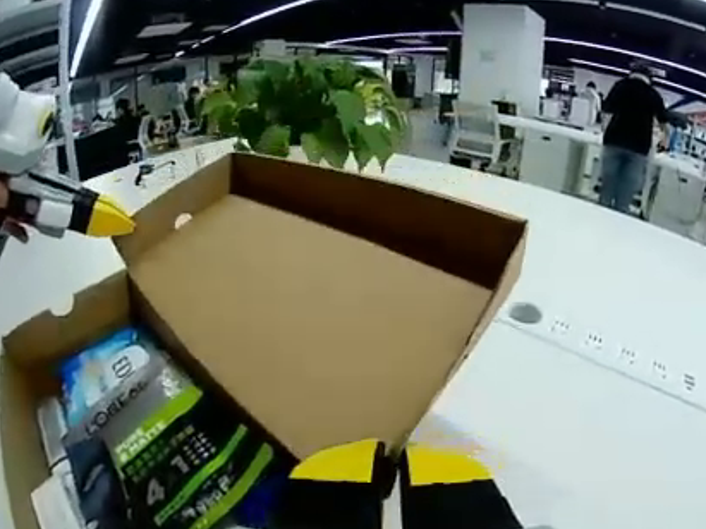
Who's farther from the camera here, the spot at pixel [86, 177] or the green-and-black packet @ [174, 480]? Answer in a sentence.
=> Depth comparison of the spot at pixel [86, 177] and the green-and-black packet @ [174, 480]: the farther is the spot at pixel [86, 177].
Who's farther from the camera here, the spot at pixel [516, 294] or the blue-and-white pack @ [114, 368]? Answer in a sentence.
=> Depth comparison of the spot at pixel [516, 294] and the blue-and-white pack @ [114, 368]: the farther is the spot at pixel [516, 294].
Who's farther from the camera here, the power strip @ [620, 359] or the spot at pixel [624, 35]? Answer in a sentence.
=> Depth comparison of the power strip @ [620, 359] and the spot at pixel [624, 35]: the farther is the spot at pixel [624, 35].
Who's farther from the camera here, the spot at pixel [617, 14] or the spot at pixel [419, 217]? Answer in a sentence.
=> Depth comparison of the spot at pixel [617, 14] and the spot at pixel [419, 217]: the farther is the spot at pixel [617, 14].
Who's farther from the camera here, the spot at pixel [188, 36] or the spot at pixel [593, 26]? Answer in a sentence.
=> Depth comparison of the spot at pixel [188, 36] and the spot at pixel [593, 26]: the farther is the spot at pixel [188, 36].
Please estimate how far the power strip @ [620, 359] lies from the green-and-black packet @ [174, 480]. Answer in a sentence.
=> In the real scene, the power strip @ [620, 359] and the green-and-black packet @ [174, 480] are separated by 39.4 centimeters, point to point.
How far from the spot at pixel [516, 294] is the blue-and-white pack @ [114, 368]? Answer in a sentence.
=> The distance from the blue-and-white pack @ [114, 368] to the spot at pixel [516, 294] is 43.3 centimeters.
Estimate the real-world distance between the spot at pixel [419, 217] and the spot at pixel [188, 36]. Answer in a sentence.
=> The direct distance between the spot at pixel [419, 217] and the spot at pixel [188, 36] works out to 718.5 centimeters.
